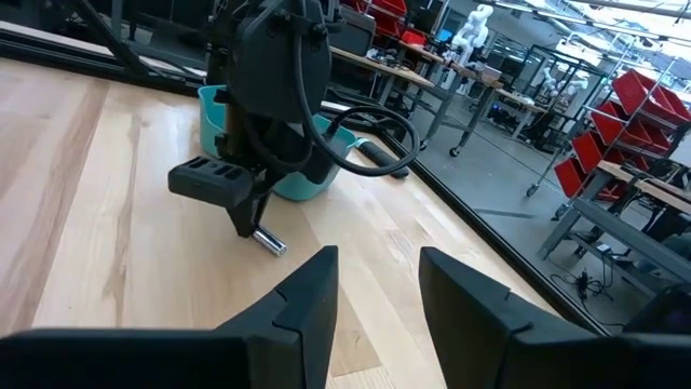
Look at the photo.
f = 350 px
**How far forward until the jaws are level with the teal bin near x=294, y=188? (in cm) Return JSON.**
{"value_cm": 32.1}

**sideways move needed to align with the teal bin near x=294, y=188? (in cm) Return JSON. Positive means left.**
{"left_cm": 7.9}

